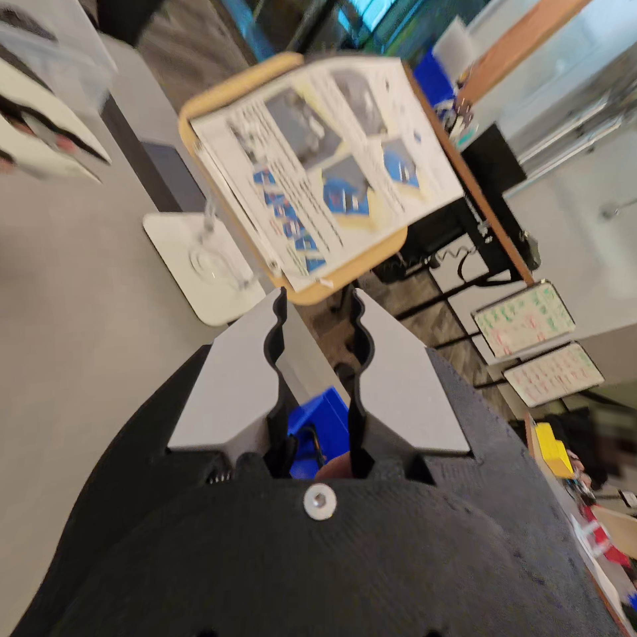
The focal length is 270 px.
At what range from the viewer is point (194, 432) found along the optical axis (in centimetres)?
6.5

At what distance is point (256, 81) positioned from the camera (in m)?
0.40

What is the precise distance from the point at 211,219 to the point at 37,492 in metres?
0.44

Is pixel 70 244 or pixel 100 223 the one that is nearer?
pixel 70 244

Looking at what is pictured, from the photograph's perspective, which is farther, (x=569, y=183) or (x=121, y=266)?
(x=569, y=183)

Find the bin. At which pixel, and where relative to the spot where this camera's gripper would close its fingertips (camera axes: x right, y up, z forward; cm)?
[320, 420], offset (0.4, -20.6, 34.7)

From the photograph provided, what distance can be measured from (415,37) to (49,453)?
18.001 ft

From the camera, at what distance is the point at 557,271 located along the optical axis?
349.1cm

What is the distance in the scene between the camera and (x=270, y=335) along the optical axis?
99 mm

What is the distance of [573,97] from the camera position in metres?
2.91

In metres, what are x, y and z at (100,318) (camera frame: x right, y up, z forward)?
(-0.297, -0.001, 0.363)

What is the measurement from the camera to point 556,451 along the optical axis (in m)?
1.82

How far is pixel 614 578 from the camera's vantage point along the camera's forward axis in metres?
1.84

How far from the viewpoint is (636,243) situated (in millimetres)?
3066

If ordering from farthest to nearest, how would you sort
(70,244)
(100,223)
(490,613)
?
1. (100,223)
2. (70,244)
3. (490,613)

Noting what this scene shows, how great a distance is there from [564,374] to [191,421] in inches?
65.34

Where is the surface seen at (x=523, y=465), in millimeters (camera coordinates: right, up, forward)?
(46, -33, 60)

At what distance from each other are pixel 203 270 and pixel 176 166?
0.857ft

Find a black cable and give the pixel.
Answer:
(317, 447)
